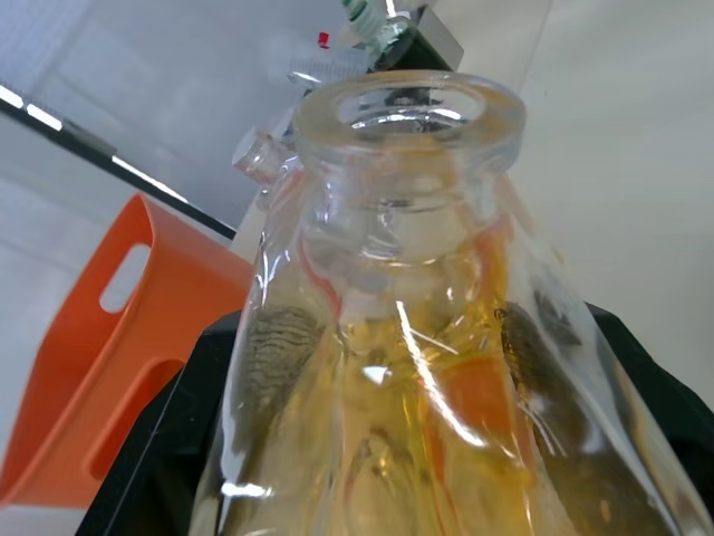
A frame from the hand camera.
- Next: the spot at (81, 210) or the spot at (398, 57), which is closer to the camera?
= spot at (398, 57)
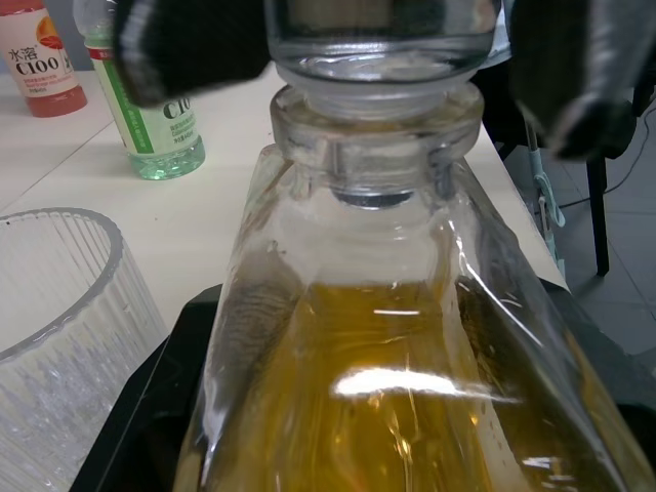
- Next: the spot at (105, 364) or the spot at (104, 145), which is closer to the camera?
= spot at (105, 364)
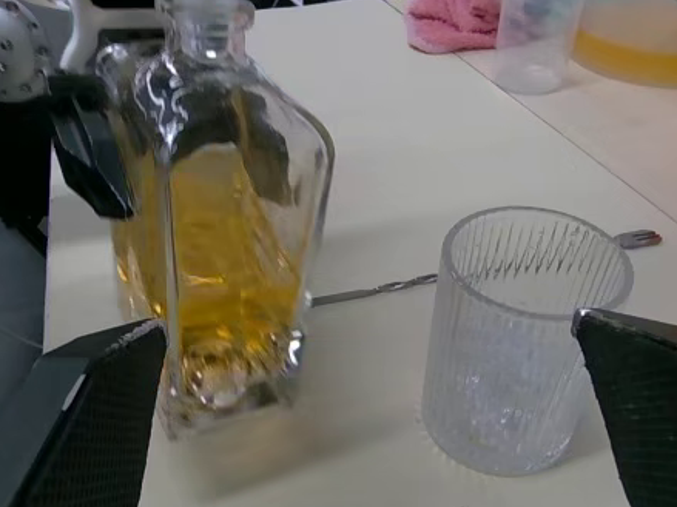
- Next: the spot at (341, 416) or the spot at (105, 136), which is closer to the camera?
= spot at (105, 136)
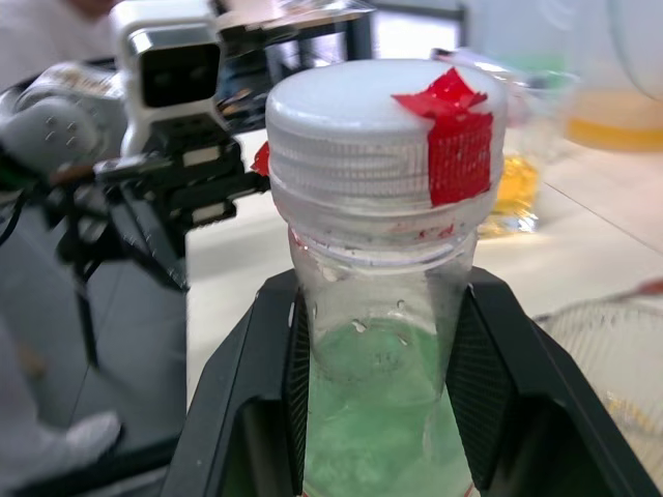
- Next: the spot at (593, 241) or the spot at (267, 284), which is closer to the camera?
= spot at (267, 284)
